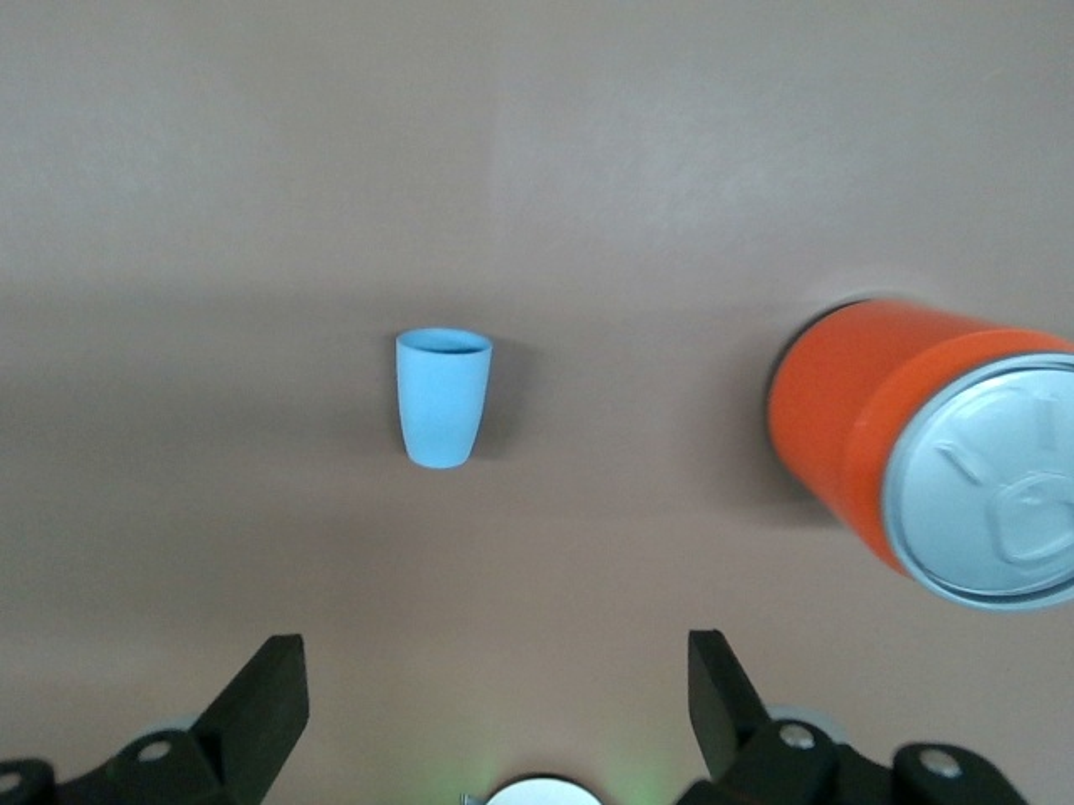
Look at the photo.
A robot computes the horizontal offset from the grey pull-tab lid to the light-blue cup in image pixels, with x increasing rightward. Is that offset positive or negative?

negative

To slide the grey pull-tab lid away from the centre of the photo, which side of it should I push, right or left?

left

